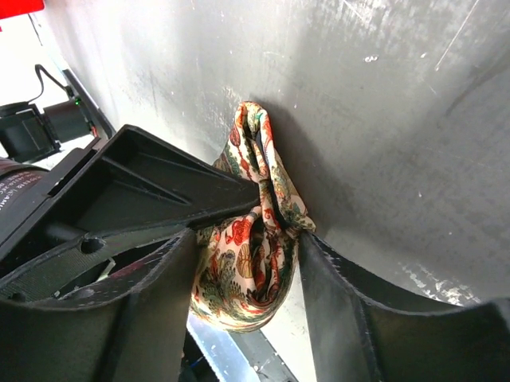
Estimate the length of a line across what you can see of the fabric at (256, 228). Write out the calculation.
True span ≈ 8.8 cm
Opposite edges: (233, 330), (274, 149)
Span in the image = √((274 − 233)² + (330 − 149)²) = 186 px
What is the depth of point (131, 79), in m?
0.283
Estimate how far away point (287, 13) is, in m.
0.108
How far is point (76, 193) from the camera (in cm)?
13.8
